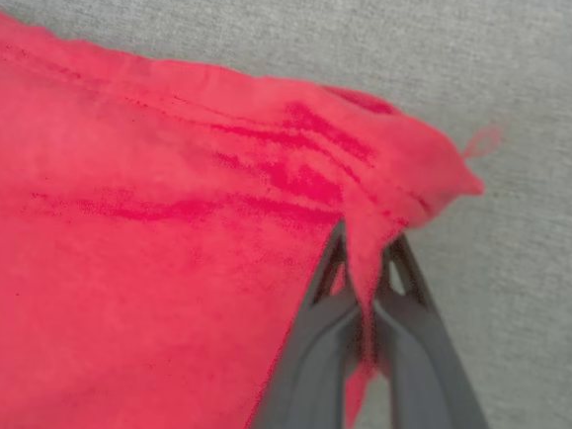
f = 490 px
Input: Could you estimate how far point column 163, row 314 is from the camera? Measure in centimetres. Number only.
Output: 17.7
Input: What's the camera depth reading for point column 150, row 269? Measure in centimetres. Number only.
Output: 18.1
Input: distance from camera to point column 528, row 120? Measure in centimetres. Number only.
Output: 17.3
